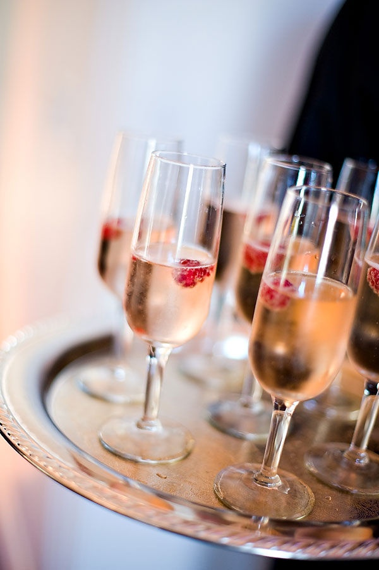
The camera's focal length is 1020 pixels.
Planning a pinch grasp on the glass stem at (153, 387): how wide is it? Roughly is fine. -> That'd be about 1 cm.
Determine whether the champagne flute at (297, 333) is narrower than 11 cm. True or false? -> true
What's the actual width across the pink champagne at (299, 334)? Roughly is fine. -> 5 cm wide.
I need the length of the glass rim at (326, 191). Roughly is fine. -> around 4 cm
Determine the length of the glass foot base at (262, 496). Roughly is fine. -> around 6 cm
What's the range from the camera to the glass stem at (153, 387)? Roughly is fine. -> 65 cm from the camera.
